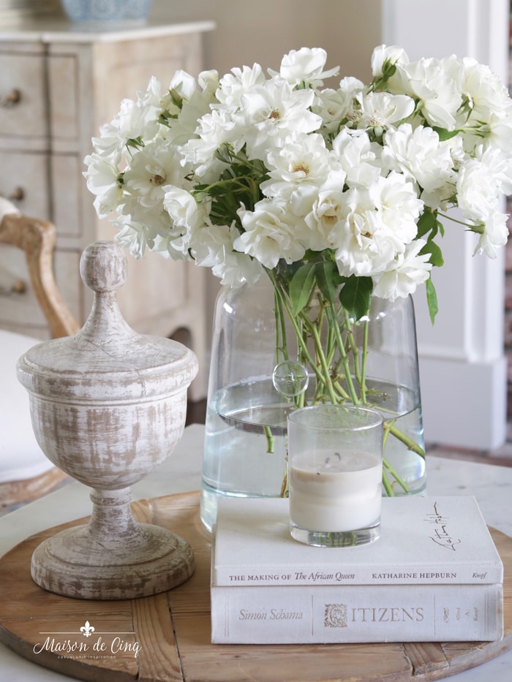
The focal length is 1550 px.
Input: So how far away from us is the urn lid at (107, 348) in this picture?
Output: 132.9 centimeters
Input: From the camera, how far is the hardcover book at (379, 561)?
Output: 123.7 centimeters
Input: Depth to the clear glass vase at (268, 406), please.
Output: 143.5 centimeters
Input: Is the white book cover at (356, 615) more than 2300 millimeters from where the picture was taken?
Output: no
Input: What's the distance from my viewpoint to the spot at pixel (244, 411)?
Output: 144.4 centimeters
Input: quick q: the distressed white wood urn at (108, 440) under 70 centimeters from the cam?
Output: no
